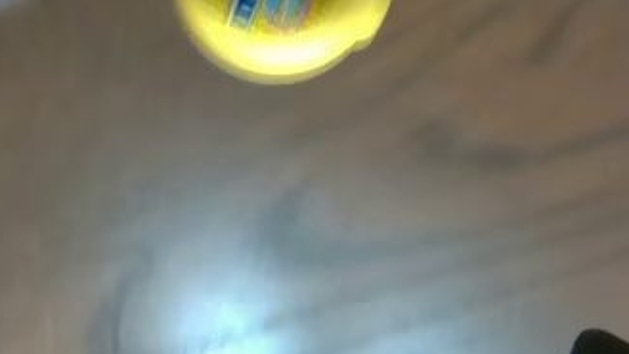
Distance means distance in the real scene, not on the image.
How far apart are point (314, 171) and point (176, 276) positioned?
76 millimetres

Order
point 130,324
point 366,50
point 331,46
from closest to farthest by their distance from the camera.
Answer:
point 331,46, point 366,50, point 130,324

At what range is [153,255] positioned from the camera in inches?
10.46

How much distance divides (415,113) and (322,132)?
0.125ft

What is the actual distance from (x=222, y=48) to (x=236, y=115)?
93mm

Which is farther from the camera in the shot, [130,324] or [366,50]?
[130,324]

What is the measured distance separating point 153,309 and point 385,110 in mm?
132

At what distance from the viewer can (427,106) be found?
251mm

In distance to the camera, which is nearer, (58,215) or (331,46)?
(331,46)

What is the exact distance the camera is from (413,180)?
0.846 feet

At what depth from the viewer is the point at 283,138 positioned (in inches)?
9.99

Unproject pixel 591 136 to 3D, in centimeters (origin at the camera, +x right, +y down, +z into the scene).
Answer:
(10.8, -1.6, 25.4)

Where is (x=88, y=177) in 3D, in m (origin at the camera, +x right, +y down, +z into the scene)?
(-0.097, 0.000, 0.258)

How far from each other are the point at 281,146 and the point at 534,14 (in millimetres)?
110

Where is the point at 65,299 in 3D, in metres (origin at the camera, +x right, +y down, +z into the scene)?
(-0.112, 0.055, 0.271)

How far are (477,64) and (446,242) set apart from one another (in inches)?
2.89

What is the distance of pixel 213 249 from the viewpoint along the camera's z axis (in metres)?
0.27

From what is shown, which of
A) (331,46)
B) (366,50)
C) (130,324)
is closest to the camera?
(331,46)

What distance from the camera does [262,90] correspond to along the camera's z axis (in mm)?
249

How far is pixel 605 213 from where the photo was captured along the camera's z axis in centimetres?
26.1

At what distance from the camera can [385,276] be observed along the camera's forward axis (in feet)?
0.88

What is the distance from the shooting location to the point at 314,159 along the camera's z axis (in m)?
0.26
